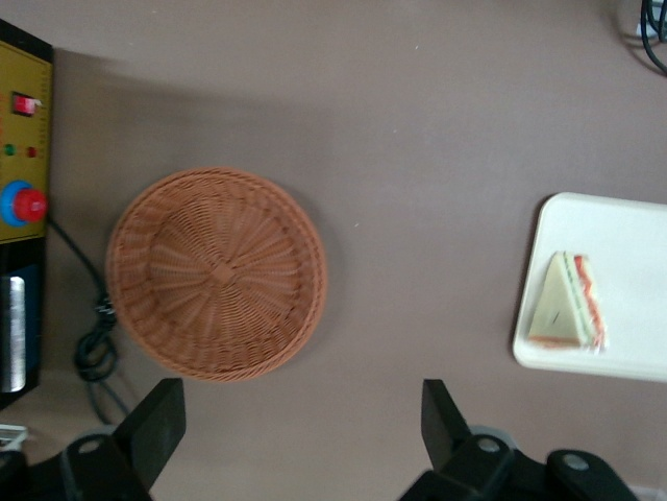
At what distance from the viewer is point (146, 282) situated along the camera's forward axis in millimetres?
574

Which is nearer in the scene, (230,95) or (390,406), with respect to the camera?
(230,95)

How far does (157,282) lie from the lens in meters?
0.578

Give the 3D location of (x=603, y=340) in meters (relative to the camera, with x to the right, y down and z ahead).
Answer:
(0.401, 0.127, 0.601)

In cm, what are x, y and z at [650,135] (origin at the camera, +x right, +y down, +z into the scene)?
(45.0, -17.3, 57.5)

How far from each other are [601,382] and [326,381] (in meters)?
0.436

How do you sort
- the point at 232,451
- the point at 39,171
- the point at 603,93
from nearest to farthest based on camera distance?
the point at 39,171 → the point at 603,93 → the point at 232,451

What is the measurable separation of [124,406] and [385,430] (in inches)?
16.07

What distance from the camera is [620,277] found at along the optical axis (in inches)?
23.88

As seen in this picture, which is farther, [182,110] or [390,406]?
[390,406]

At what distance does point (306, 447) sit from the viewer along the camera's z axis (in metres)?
0.644

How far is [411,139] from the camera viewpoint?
0.569m

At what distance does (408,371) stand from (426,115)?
0.380 metres

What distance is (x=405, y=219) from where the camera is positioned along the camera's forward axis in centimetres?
58.7

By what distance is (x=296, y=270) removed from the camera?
0.576 m

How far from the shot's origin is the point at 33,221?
0.509 m

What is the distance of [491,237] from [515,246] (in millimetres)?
40

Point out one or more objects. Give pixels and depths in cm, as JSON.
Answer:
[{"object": "yellow control box", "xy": [23, 135], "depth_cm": 49.4}, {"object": "sandwich", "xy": [570, 304], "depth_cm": 59.3}, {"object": "tray", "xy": [625, 224], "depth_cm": 59.3}, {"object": "wicker basket", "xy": [217, 273], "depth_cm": 57.7}]
